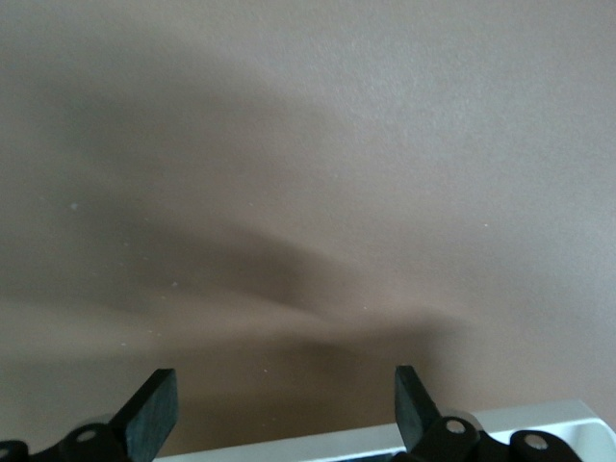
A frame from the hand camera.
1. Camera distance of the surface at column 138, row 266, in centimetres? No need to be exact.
20
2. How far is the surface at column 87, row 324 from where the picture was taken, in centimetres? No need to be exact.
21
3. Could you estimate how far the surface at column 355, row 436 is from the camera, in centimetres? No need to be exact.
17
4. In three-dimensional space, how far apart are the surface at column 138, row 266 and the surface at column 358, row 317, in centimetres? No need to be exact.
13
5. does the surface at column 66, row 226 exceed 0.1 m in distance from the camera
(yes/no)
Yes
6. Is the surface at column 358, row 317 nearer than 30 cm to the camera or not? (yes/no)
Yes
